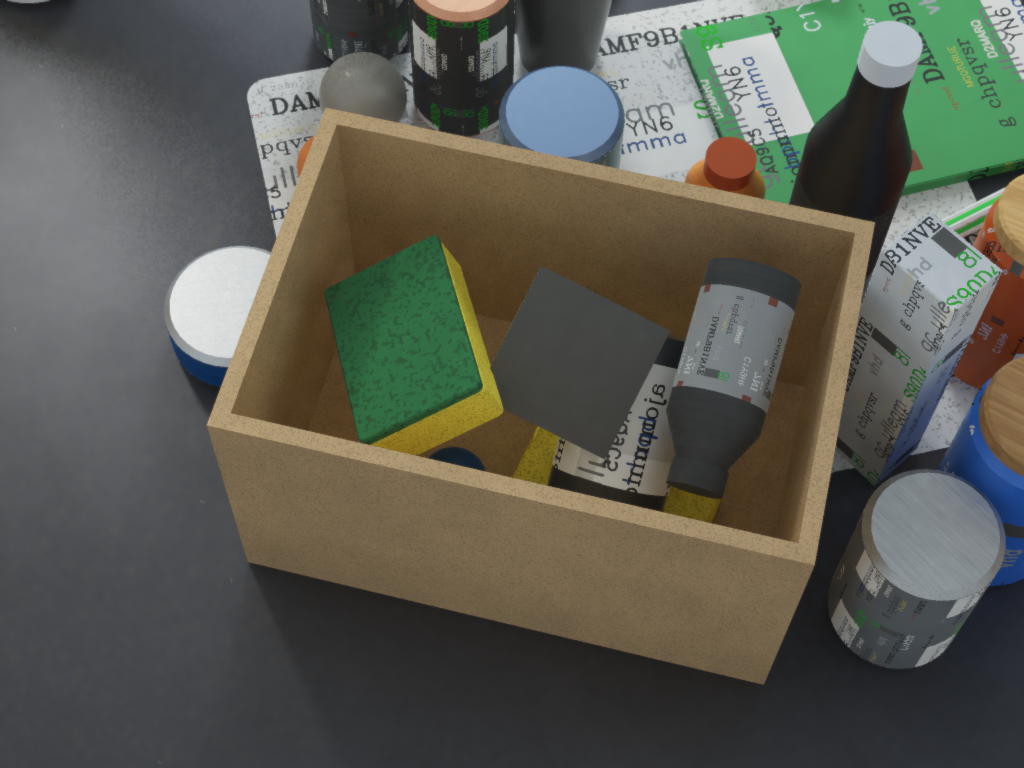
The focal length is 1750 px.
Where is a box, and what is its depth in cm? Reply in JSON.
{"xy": [910, 342], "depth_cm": 90.4}
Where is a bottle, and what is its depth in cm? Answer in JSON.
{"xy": [727, 370], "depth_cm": 88.3}
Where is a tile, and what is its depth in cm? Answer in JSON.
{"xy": [574, 362], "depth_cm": 91.3}
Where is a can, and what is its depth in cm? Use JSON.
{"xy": [915, 568], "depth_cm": 88.8}
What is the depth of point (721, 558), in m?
0.84
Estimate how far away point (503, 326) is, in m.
1.08
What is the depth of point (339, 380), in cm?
105.7
